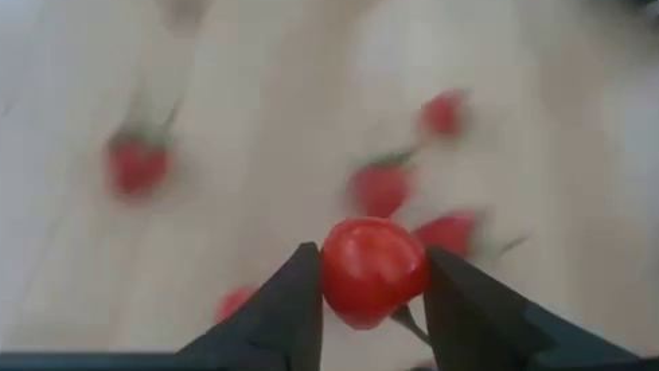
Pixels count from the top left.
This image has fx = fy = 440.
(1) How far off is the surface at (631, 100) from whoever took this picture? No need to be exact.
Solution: 0.33 metres
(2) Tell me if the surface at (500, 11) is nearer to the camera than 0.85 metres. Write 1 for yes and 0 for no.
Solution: 1
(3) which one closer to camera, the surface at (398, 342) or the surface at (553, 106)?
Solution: The surface at (398, 342)
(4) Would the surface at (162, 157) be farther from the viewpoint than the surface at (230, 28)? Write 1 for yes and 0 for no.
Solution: 0
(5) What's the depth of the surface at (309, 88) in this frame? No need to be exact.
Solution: 0.28 metres
